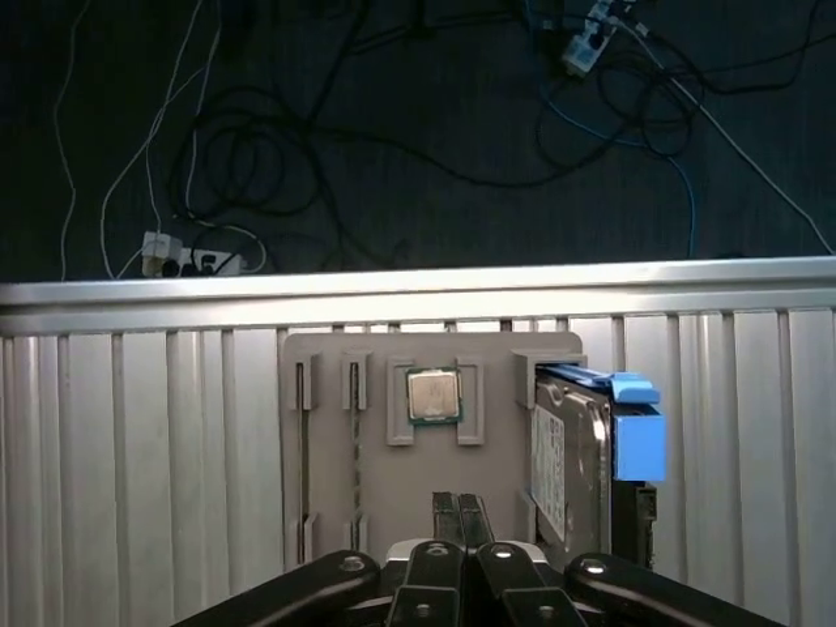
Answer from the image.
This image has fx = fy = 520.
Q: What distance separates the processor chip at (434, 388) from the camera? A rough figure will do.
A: Around 348 mm.
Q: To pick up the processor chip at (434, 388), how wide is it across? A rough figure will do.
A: Around 35 mm.
